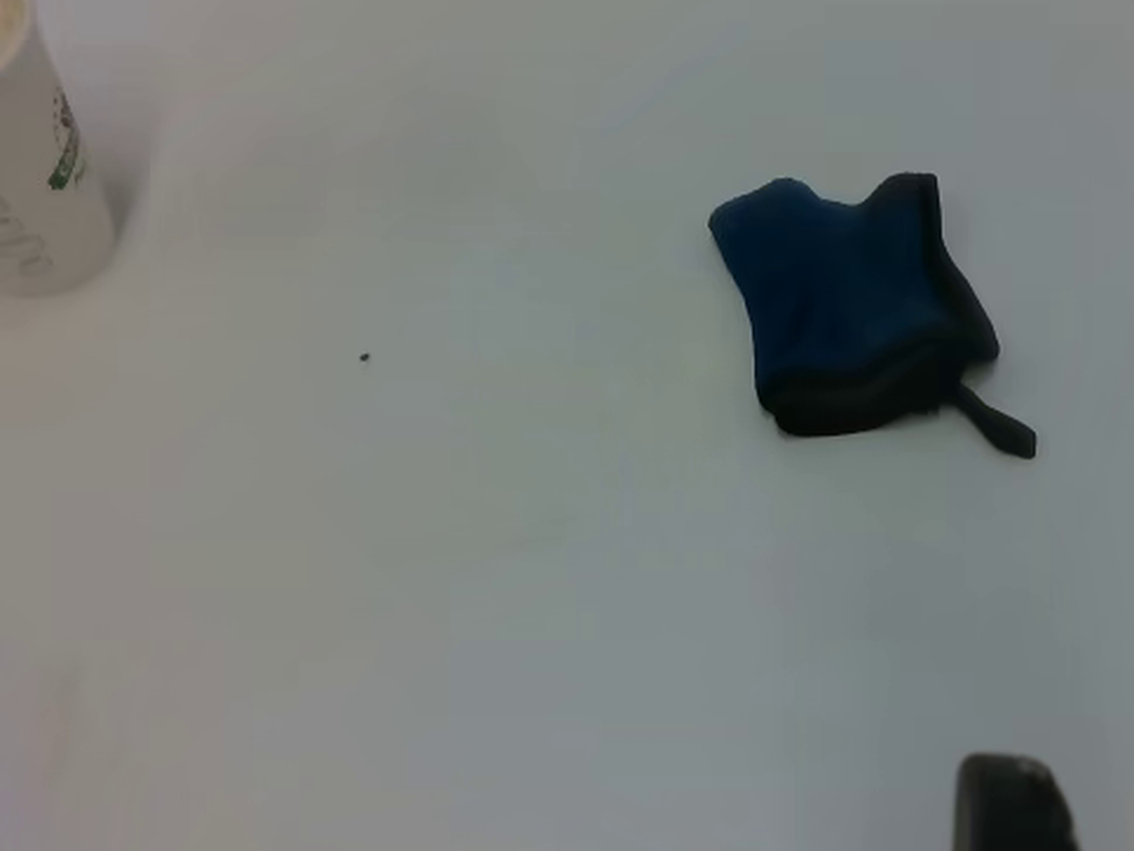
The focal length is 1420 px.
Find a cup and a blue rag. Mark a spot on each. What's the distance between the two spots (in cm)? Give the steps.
Cup: pixel (55, 212), depth: about 58.3 cm
Blue rag: pixel (868, 322), depth: about 57.4 cm
Difference across the image: about 33.2 cm
Depth difference = 58.3 - 57.4 = 0.9 cm
Distance = sqrt(difference across the image^2 + depth difference^2) = sqrt(33.2^2 + 0.9^2) = 33.2 cm
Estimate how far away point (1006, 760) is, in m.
0.492
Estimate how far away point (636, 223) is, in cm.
63.1
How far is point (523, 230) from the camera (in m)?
0.631
